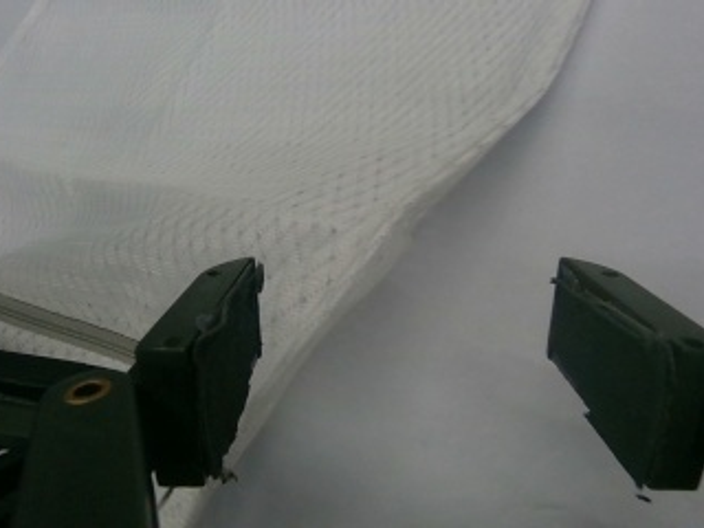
Which has the lower depth value, point [588, 139] or point [128, 302]?
[A] point [588, 139]
[B] point [128, 302]
-> [A] point [588, 139]
how far apart point [518, 298] and point [53, 135]
[A] 27.3 centimeters
[B] 18.8 centimeters
-> [A] 27.3 centimeters
How much farther away does point [53, 135] sit than point [251, 128]?
[A] 11.6 centimeters
[B] 47.1 centimeters
[C] 5.8 centimeters
[D] 23.4 centimeters
-> [C] 5.8 centimeters
Find how much deeper point [518, 298] is than point [623, 449] in this image.
[A] 10.9 centimeters
[B] 7.0 centimeters
-> [B] 7.0 centimeters
Depth to point [348, 115], please.
[A] 13.7 centimeters
[B] 20.3 centimeters
-> [B] 20.3 centimeters
